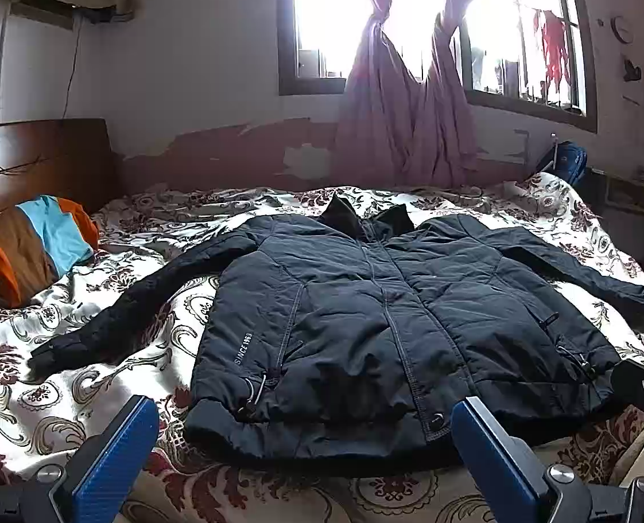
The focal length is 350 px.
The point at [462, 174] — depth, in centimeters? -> It's roughly 155.7 cm from the lens.
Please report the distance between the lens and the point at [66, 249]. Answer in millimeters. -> It's roughly 837 mm from the lens.
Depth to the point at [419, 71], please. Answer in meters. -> 1.488 m.
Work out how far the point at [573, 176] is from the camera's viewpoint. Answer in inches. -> Roughly 50.8 in.
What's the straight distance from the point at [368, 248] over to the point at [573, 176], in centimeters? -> My estimate is 126.2 cm.
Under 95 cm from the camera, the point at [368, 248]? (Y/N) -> Y.
